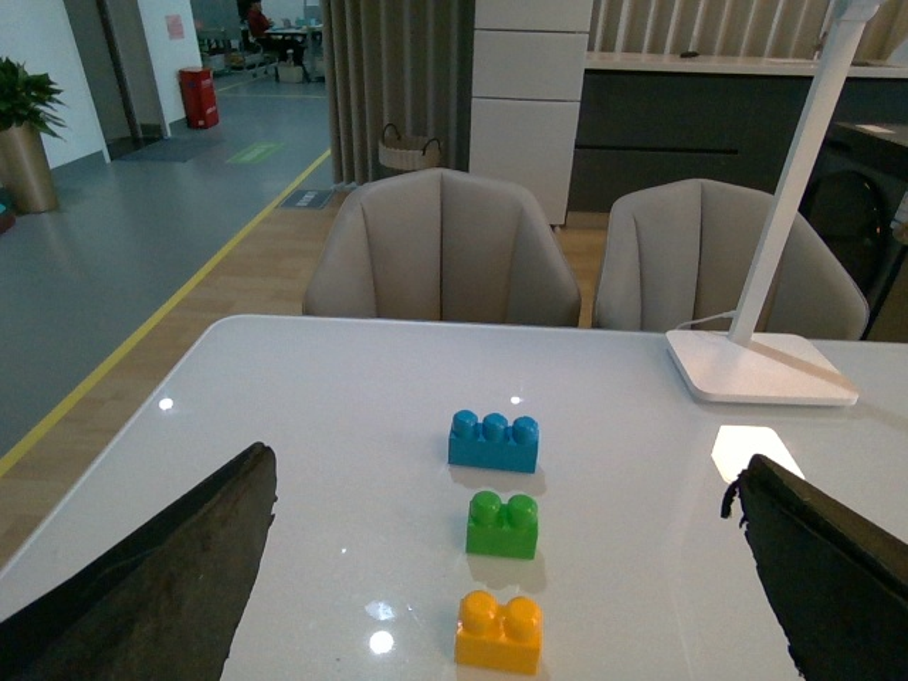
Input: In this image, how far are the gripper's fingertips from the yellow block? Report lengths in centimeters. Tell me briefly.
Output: It's 35.4 centimetres.
